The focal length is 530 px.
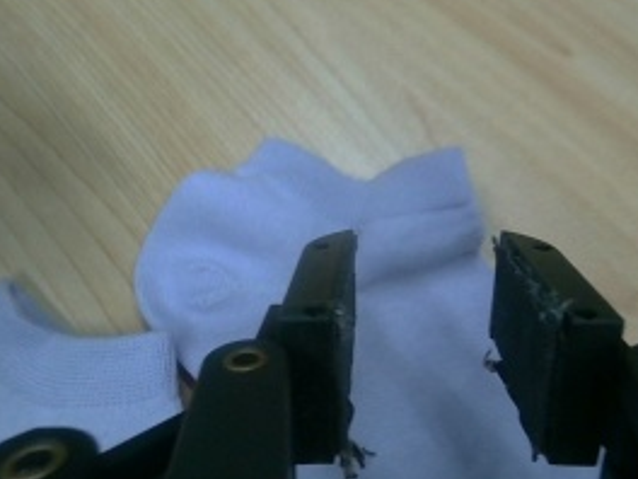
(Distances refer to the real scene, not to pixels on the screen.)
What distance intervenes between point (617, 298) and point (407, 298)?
0.203 feet

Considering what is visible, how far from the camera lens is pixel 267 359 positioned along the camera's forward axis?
0.071 m

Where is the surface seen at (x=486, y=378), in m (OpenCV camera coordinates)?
(0.046, 0.038, 0.138)

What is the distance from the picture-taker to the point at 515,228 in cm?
15.6

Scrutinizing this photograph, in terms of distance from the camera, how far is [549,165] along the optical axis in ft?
0.540

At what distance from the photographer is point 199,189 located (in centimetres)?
16.6

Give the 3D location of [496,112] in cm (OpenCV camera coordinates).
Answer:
(6.1, -4.3, 17.5)

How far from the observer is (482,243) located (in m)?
0.152

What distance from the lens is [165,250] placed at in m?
0.162

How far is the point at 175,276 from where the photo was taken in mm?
158

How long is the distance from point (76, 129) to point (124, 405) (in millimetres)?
98

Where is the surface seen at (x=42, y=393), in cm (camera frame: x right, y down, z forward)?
(-6.9, 3.9, 13.8)

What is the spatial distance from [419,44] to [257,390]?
0.159m

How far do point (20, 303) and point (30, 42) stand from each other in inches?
4.07

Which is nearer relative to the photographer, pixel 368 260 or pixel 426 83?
pixel 368 260

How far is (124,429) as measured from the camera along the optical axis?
12.9 centimetres

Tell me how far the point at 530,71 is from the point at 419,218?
0.078 meters

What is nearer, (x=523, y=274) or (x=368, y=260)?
(x=523, y=274)

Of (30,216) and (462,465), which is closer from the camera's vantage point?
(462,465)

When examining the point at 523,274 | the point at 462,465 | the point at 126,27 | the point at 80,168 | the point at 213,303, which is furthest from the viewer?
the point at 126,27

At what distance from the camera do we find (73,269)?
6.36 inches

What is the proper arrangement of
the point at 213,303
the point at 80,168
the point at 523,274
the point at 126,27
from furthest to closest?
the point at 126,27, the point at 80,168, the point at 213,303, the point at 523,274

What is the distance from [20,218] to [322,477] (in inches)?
4.69
